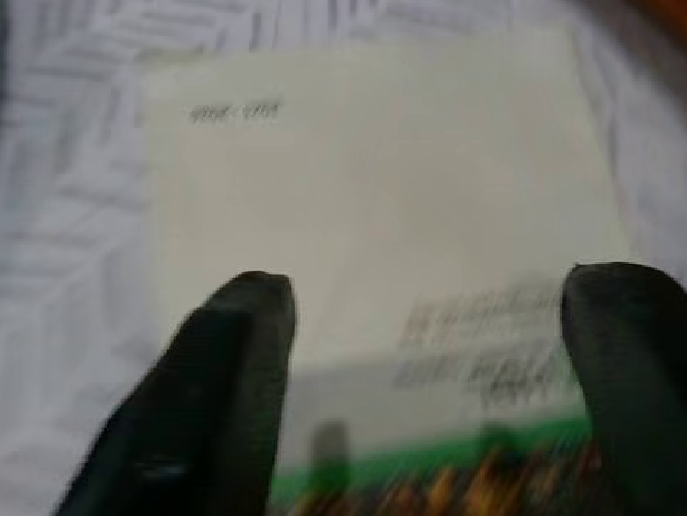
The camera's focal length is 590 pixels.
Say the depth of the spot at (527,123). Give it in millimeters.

259 mm.

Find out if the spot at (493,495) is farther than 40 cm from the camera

No.

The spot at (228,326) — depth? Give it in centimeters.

7.8 cm.

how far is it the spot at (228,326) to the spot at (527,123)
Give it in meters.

0.219 m.

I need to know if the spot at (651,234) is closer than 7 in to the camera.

No.

